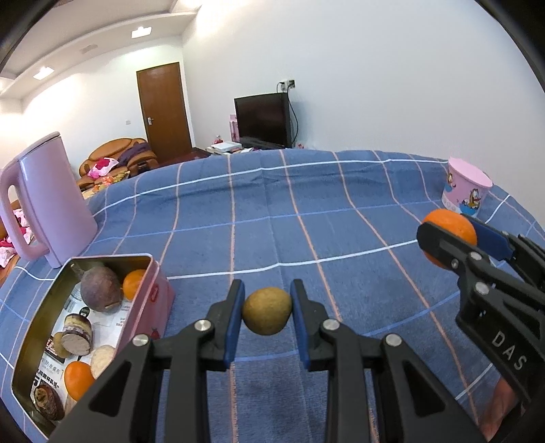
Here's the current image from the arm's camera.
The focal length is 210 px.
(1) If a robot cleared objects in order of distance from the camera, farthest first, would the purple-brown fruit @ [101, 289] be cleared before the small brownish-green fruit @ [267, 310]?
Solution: yes
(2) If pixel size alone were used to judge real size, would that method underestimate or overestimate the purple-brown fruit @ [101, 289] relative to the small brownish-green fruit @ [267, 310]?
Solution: underestimate
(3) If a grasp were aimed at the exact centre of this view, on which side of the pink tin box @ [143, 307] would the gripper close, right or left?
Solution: right
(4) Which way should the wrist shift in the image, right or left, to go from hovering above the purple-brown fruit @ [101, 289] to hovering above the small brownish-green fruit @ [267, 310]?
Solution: right
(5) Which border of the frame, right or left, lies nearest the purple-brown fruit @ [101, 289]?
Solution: left
